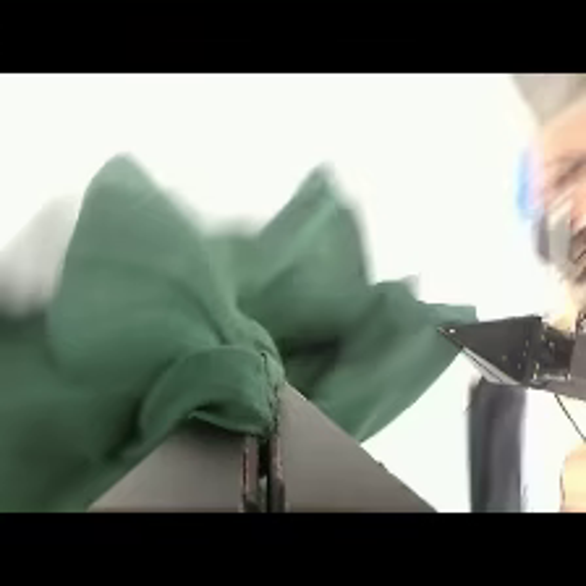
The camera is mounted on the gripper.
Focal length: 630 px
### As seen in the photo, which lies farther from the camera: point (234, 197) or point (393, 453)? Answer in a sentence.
Of point (234, 197) and point (393, 453), the camera is farther from point (393, 453).

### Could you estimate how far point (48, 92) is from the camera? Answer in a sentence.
In this image, the depth of point (48, 92) is roughly 11.7in.

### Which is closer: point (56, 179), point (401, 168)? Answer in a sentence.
Depth-wise, of point (56, 179) and point (401, 168), the nearer is point (56, 179).

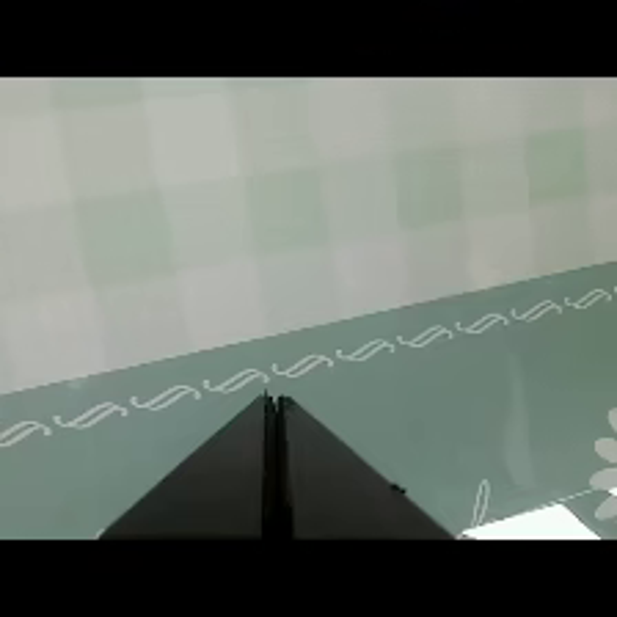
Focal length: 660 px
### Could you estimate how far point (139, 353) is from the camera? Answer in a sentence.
In this image, the depth of point (139, 353) is roughly 12.0in.

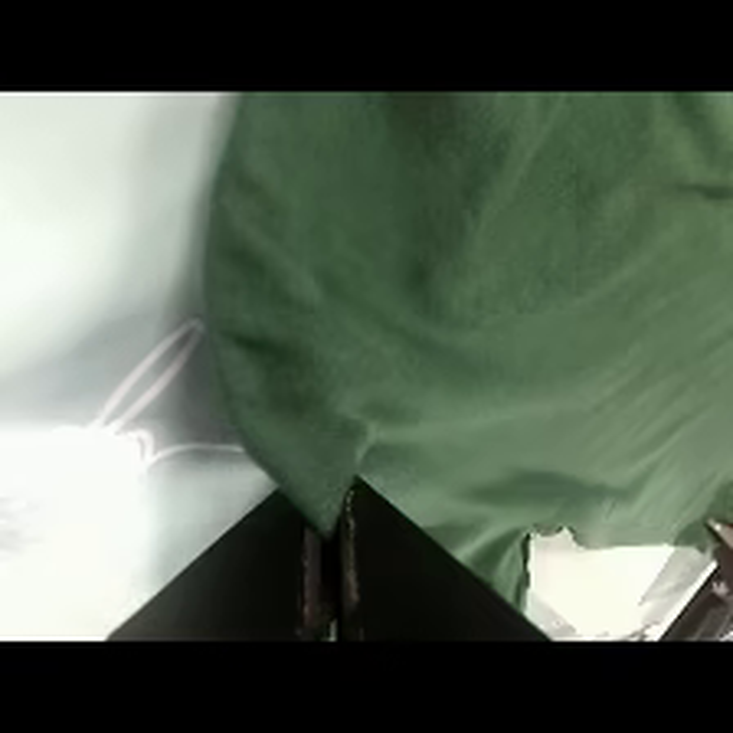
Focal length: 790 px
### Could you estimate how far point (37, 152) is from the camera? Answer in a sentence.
In this image, the depth of point (37, 152) is roughly 4.3in.

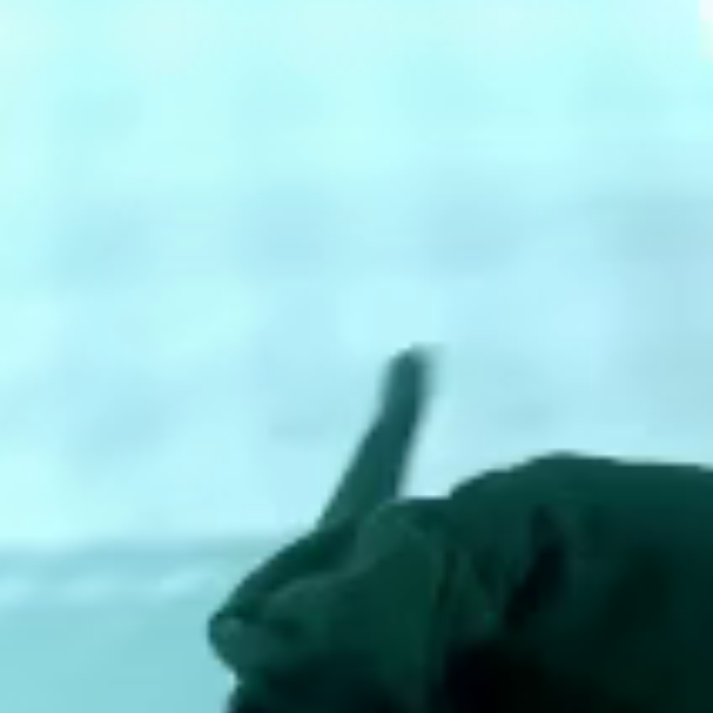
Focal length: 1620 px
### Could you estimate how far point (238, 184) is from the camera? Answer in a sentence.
In this image, the depth of point (238, 184) is roughly 27.4in.

